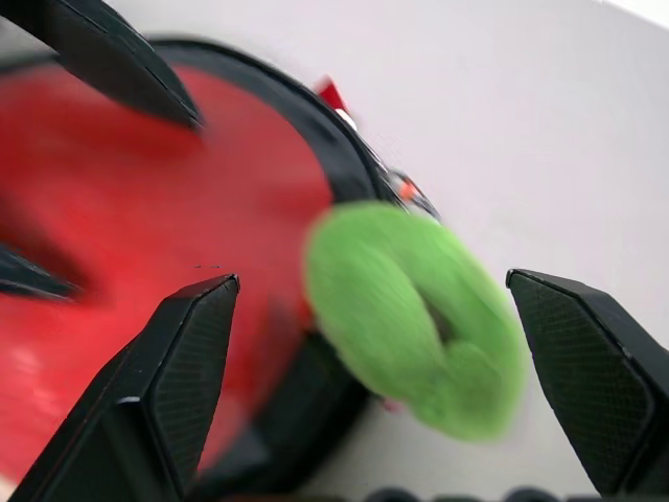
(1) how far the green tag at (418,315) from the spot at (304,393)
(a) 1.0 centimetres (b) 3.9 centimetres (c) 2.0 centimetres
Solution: b
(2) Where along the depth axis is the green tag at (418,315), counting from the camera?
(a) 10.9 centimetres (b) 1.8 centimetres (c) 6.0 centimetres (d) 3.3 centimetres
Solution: a
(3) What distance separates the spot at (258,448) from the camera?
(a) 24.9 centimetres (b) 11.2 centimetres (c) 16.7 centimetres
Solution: b
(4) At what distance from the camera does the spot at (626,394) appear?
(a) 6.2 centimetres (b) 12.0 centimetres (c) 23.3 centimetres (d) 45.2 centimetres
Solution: a
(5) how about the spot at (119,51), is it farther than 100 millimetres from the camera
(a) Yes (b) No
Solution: a
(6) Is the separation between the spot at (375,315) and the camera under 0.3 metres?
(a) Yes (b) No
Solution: a
